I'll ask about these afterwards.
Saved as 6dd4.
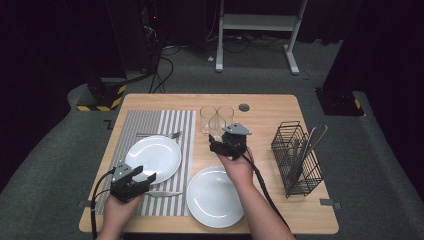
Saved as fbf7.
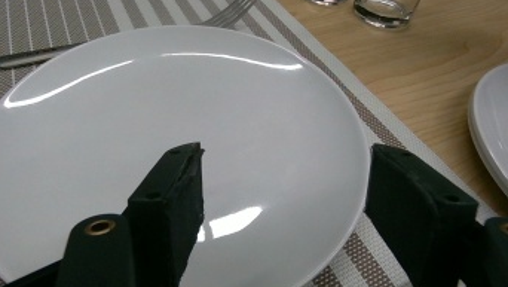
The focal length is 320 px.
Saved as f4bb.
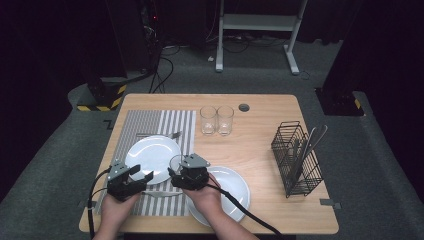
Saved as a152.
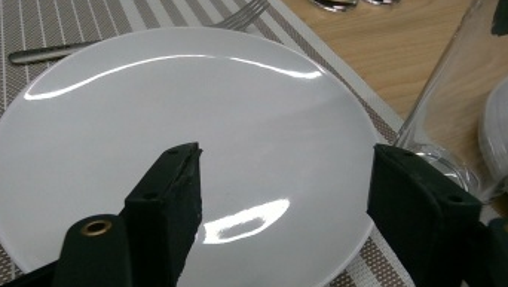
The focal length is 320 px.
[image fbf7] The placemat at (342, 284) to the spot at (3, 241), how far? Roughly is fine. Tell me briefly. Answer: Around 145mm.
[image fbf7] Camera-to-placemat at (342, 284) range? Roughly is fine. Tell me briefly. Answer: Roughly 146mm from the viewpoint.
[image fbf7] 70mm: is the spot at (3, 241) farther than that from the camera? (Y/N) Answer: Y
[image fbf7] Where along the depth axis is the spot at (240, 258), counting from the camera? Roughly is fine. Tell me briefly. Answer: It's about 141mm away.
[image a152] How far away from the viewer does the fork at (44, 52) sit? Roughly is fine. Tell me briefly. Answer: I'd estimate 221mm.
